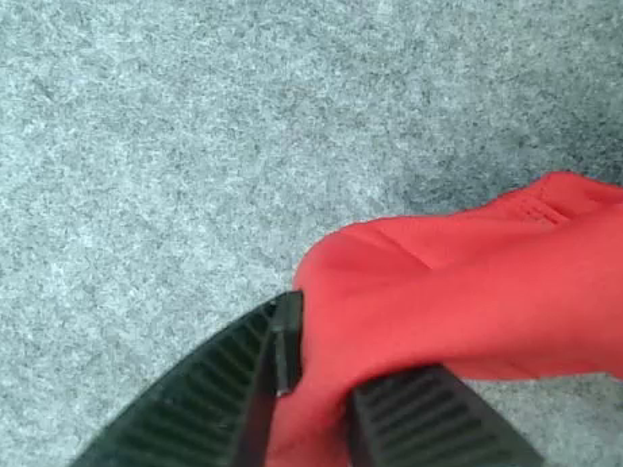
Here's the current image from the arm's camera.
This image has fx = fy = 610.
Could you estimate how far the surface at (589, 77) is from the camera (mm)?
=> Depth: 183 millimeters.
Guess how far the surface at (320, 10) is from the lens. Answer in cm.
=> The camera is 19.0 centimeters from the surface at (320, 10).
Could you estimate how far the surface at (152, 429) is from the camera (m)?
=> 0.093 meters.
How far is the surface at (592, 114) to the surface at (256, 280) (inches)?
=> It comes to 4.8 inches.
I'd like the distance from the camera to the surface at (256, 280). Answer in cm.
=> Depth: 20.9 centimeters.
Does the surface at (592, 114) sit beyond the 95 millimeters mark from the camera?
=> Yes.
